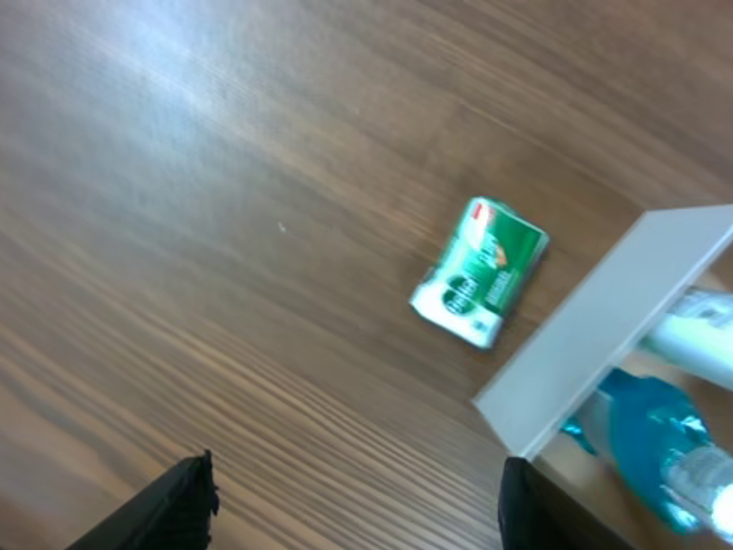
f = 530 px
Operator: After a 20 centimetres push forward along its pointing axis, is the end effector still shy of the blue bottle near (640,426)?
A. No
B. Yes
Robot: A.
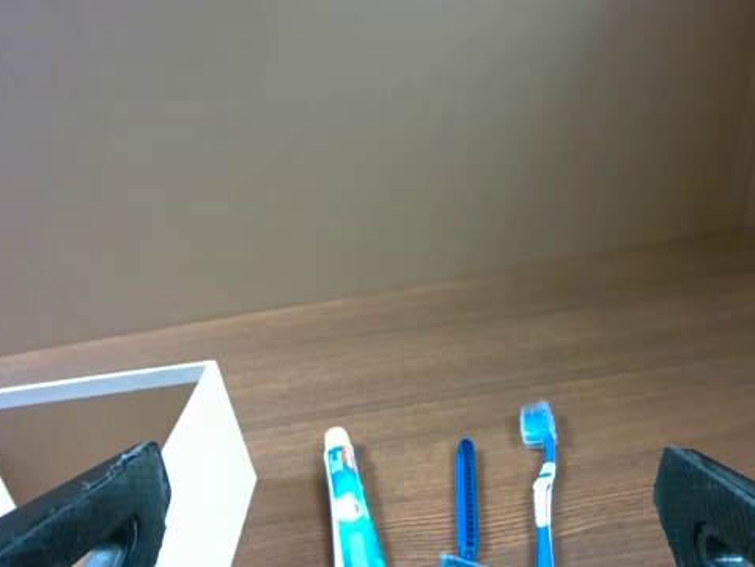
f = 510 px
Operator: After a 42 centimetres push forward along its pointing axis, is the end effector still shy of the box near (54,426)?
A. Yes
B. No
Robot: B.
